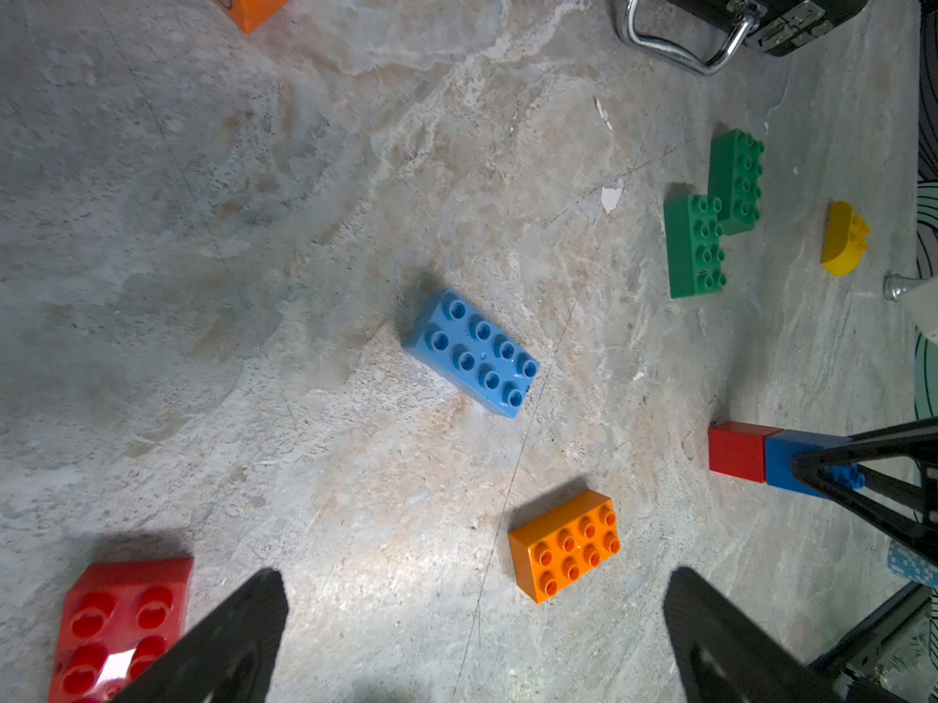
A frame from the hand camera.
Work out how far left or right the light blue brick at (455, 340) is from the claw. Use m. Tell me briefly.

Approximately 0.009m left.

What's the end-effector-frame vertical offset between the gripper's line and the black briefcase at (772, 25)? Use m. Tell me briefly.

Just 0.163m up.

Exercise: find the lateral displacement from the fingertips to the black briefcase at (772, 25). Use m. Tell me briefly.

Just about 0.223m right.

